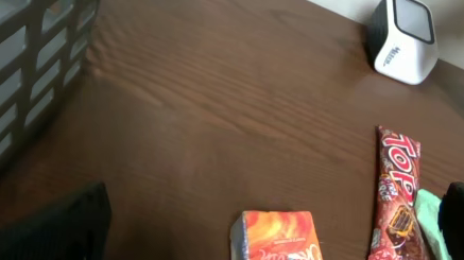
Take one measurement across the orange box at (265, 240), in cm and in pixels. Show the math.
Actual size: about 5.7 cm
Edge pixels: (230, 240), (318, 240)
Size in the image = 318 - 230 = 88 px
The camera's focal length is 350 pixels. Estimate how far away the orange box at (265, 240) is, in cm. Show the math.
Depth = focal length * actual size / size in the image = 350 * 5.7 / 88 = 22.7 cm
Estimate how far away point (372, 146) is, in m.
0.372
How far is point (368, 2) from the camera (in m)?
0.585
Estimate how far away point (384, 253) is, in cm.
26.8
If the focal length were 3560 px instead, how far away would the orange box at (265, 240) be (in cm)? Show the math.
Depth = focal length * actual size / size in the image = 3560 * 5.7 / 88 = 230.6 cm
